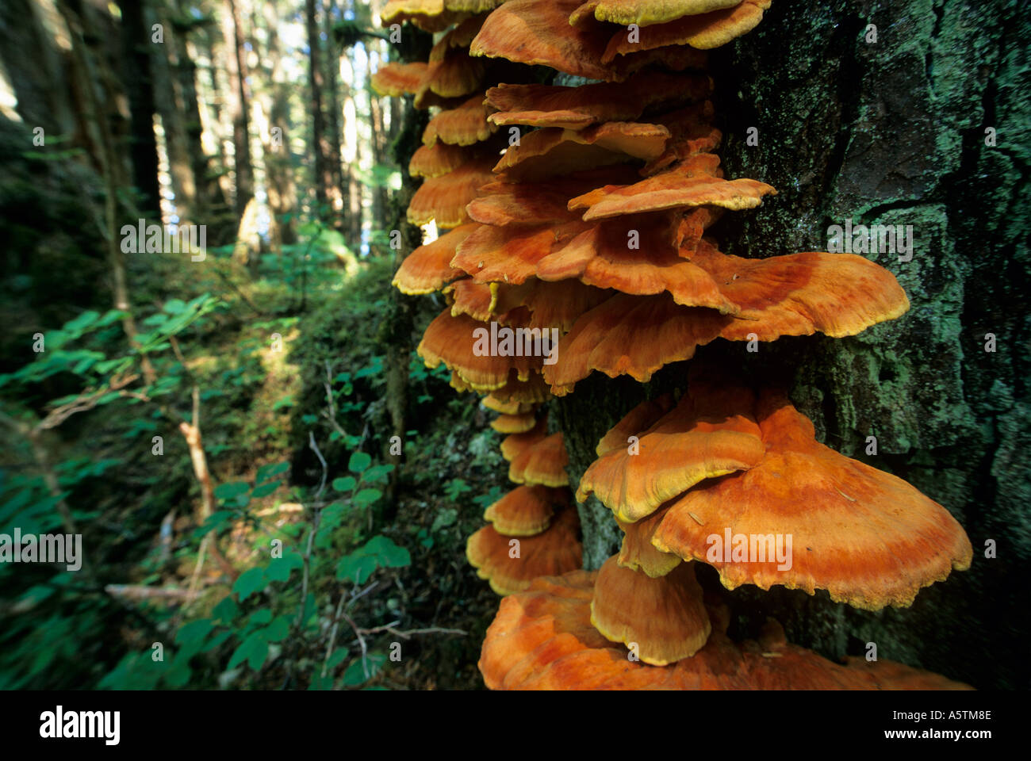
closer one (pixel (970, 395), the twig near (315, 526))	Pixel (970, 395)
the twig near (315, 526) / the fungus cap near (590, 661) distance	51.2 centimetres
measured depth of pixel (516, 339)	43.9 centimetres
